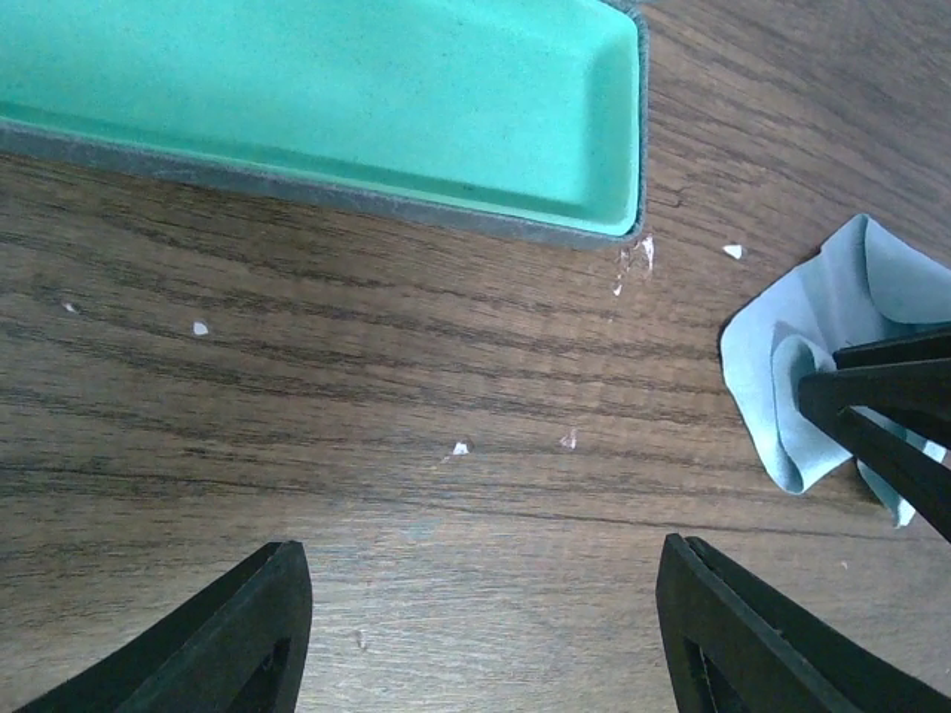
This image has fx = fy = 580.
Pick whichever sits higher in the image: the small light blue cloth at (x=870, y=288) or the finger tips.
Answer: the small light blue cloth at (x=870, y=288)
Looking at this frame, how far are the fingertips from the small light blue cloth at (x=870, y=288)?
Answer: 208 millimetres
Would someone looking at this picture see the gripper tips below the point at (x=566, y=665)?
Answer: no
